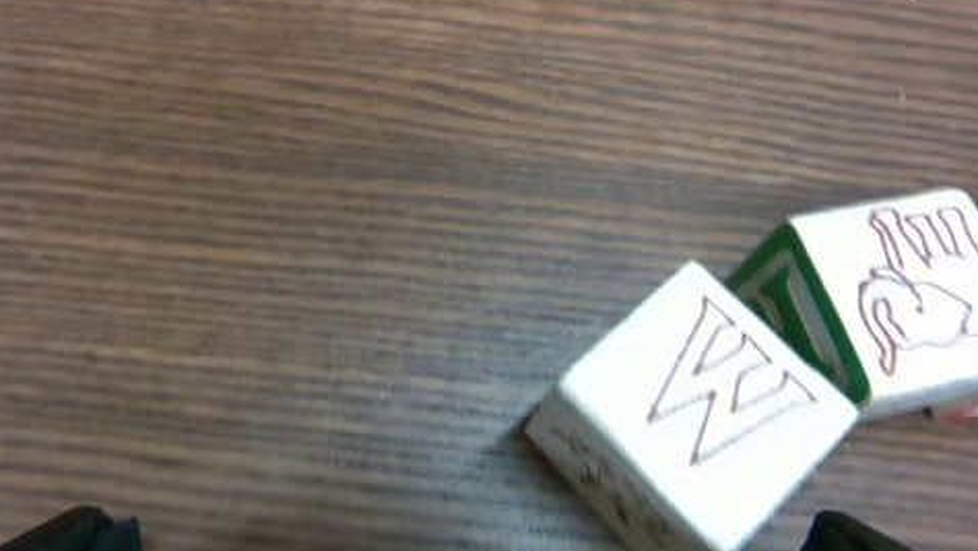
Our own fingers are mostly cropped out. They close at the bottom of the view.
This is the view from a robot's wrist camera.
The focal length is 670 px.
Aligning the claw with the hand drawing at <929, 296> in the tool frame takes 7.1 cm right and 3.2 cm up.
The hand drawing at <929, 296> sits 9.7 cm from the camera.
